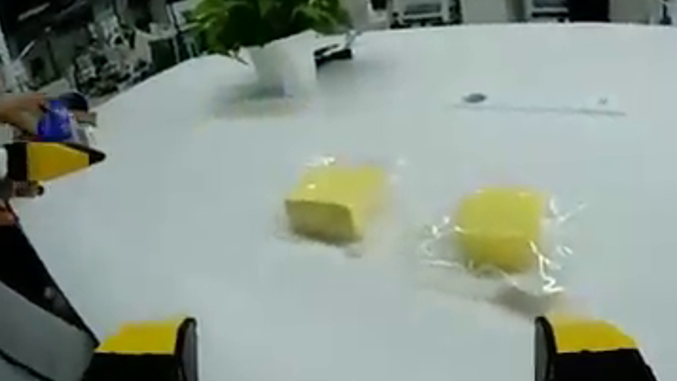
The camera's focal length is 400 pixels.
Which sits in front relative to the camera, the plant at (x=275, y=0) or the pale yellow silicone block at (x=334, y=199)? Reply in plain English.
The pale yellow silicone block.
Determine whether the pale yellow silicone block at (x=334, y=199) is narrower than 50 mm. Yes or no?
no
